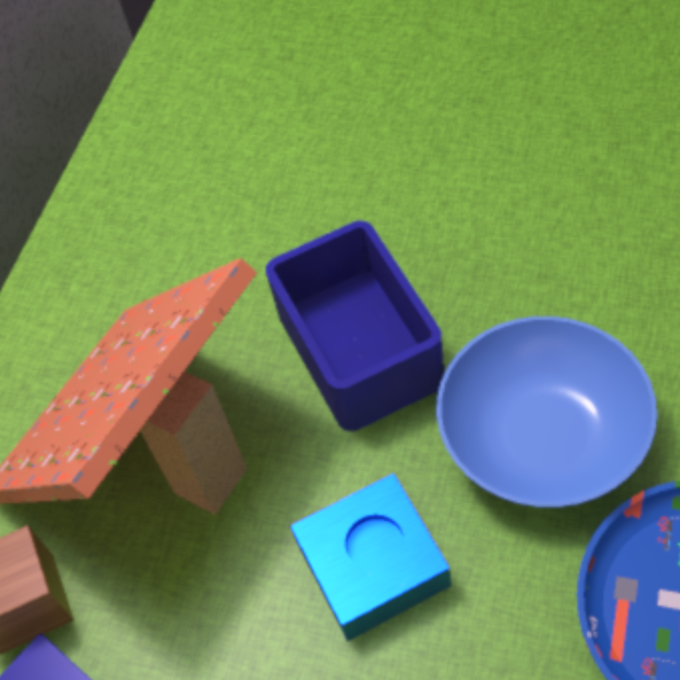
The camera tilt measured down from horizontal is 56°.
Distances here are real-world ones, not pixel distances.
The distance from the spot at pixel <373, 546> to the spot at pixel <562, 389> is 18.2cm.
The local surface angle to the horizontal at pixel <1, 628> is 90°.
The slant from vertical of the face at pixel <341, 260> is 0°.
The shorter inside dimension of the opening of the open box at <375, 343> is 7.4cm.
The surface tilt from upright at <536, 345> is 37°.
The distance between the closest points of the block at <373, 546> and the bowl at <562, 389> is 3.9cm.
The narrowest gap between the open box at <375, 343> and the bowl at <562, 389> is 0.9cm.
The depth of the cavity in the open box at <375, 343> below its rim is 5.5cm.
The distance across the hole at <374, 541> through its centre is 3.8cm.
